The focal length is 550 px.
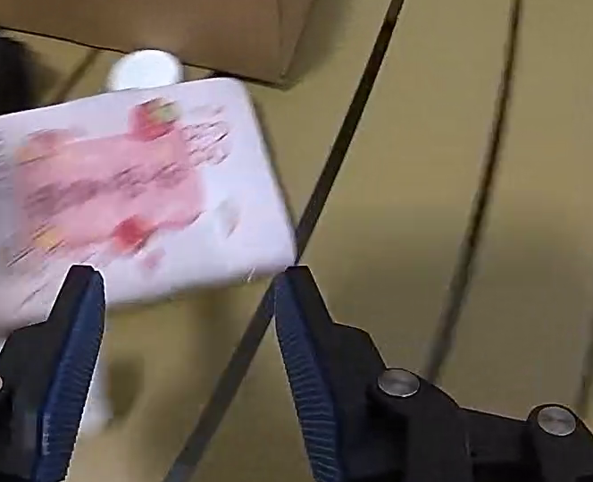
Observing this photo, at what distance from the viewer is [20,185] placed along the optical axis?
16.6cm

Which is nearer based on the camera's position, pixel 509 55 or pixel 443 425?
pixel 443 425

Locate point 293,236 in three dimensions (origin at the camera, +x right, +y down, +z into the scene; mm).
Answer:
(-1, -2, 191)

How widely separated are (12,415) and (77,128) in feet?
0.414

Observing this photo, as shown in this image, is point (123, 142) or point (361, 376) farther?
point (123, 142)

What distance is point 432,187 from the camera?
7.88 inches

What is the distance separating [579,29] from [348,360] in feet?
0.757

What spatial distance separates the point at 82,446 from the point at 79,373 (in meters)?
0.084

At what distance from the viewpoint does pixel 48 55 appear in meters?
0.221

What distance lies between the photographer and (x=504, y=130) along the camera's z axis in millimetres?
211

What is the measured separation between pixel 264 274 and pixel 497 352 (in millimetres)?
84

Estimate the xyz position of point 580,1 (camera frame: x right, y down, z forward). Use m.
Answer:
(0.157, -0.115, 0.245)

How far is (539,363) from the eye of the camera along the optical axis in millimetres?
175

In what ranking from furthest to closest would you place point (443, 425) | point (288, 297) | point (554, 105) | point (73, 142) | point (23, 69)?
point (554, 105) → point (23, 69) → point (73, 142) → point (288, 297) → point (443, 425)

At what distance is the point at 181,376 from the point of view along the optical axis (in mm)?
171

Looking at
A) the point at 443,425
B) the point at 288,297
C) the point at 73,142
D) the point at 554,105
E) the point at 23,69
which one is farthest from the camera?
the point at 554,105

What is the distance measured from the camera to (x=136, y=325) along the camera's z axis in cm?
17.7

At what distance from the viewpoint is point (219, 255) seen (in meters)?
0.176

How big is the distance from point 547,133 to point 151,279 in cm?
16.5

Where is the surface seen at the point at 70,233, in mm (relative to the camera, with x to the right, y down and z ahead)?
(-72, -1, 166)

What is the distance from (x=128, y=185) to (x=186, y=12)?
7.2cm

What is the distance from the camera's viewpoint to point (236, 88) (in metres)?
0.195

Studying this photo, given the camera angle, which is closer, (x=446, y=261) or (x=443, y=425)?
(x=443, y=425)
